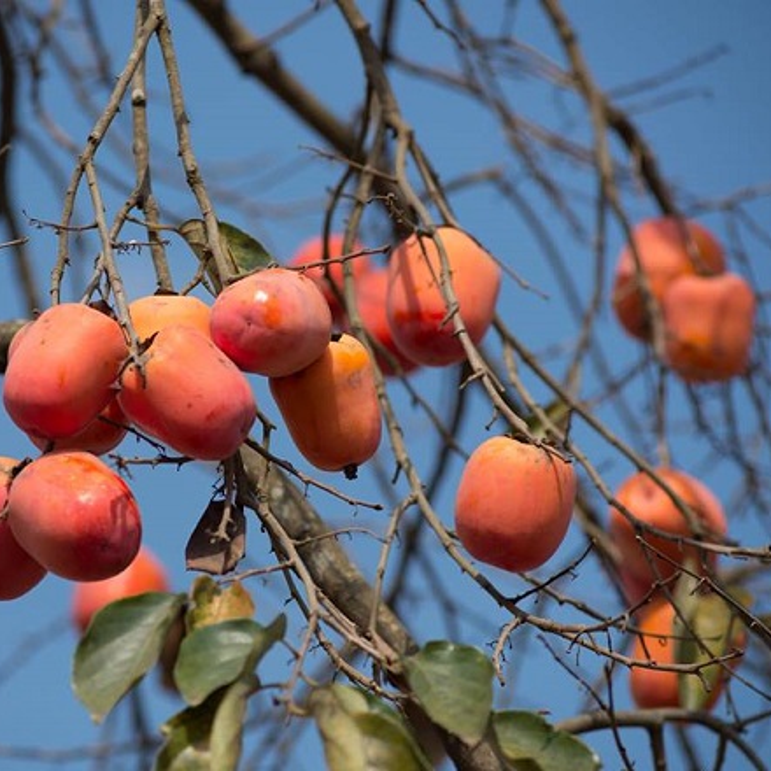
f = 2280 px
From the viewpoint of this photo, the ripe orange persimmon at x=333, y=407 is one hundred twenty-five centimetres away.
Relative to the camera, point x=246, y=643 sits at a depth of one hundred ten centimetres.
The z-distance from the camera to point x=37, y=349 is one hundred fifteen centimetres.
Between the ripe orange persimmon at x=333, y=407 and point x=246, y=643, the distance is nineteen centimetres.
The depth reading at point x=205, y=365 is one hundred fifteen centimetres.
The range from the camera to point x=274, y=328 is one hundred eighteen centimetres.
